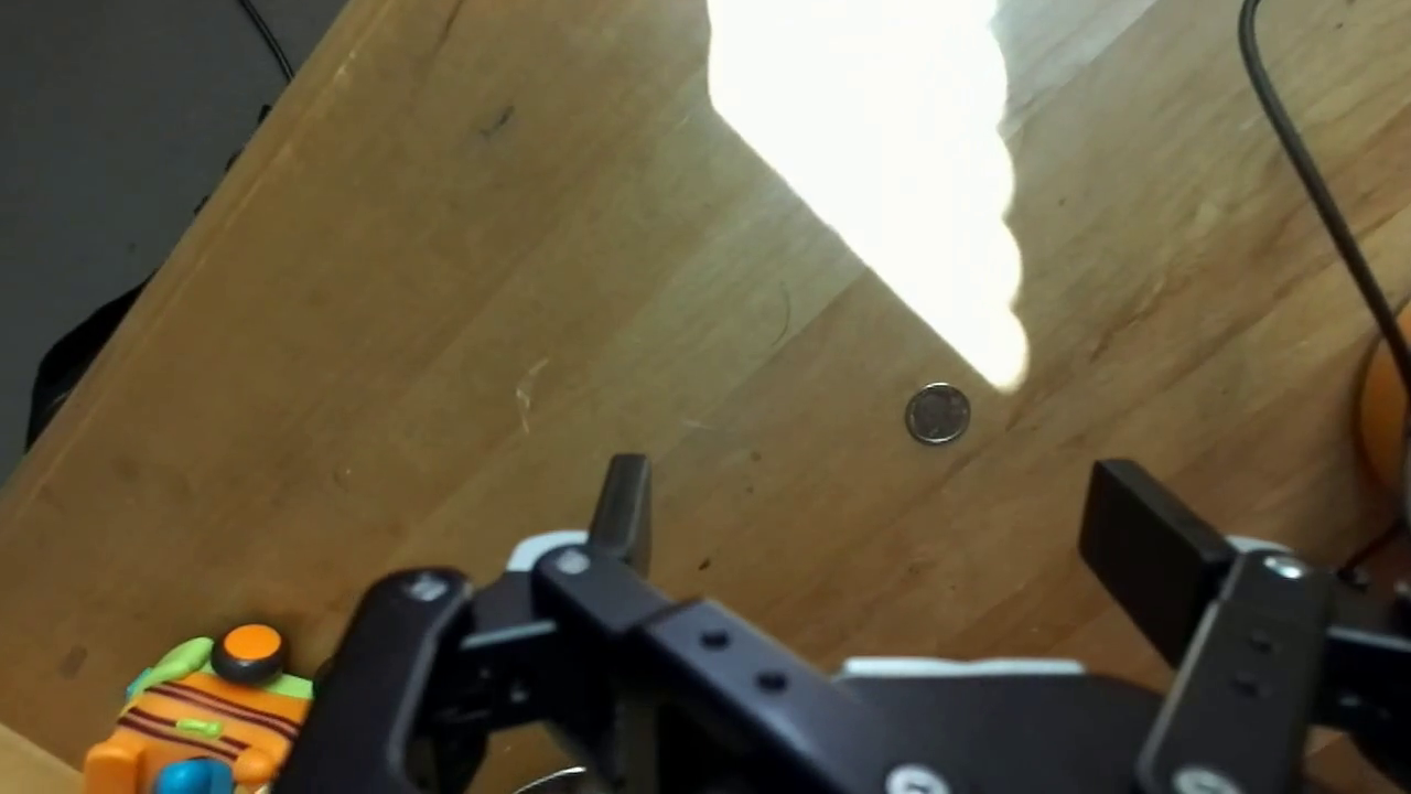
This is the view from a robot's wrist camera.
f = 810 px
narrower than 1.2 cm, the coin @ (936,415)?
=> no
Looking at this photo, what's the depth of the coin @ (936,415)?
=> approx. 30.9 cm
